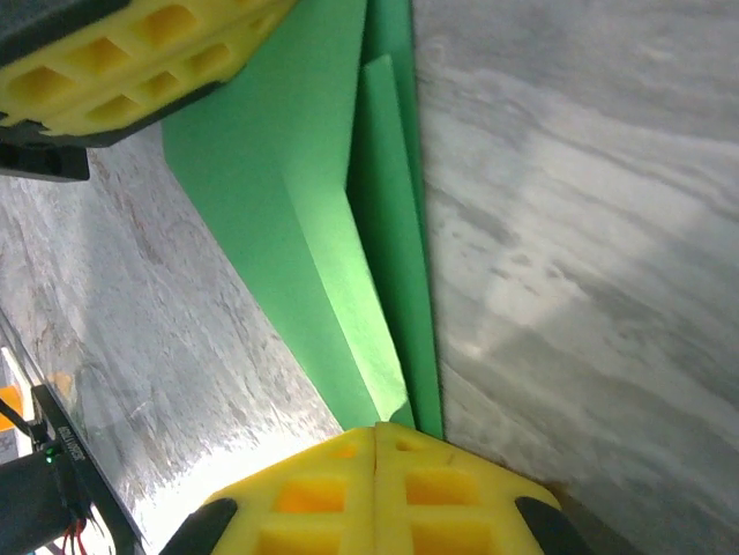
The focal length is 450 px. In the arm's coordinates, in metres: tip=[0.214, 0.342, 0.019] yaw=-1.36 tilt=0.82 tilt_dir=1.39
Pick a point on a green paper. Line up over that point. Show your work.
Green paper: pixel (381, 185)
Going straight down, the gripper lands at: (388, 442)
Gap right in the image ~ 0.002 m
Gap up in the image ~ 0.053 m
Image right, in the arm's axes = (cos(yaw), sin(yaw)) = (cos(-1.36), sin(-1.36)) = (0.209, -0.978)
Image up, in the arm's axes = (-sin(yaw), cos(yaw)) = (0.978, 0.209)
Move = gap right * image right + gap up * image up = 0.002 * (0.209, -0.978) + 0.053 * (0.978, 0.209) = (0.052, 0.009) m
New position = tip + move = (0.214, 0.342) + (0.052, 0.009) = (0.266, 0.351) m
Length of the move = sqrt(0.052**2 + 0.009**2) = 0.053 m
Lined up before the move (within 0.02 m)? 0.053 >= 0.02, so no
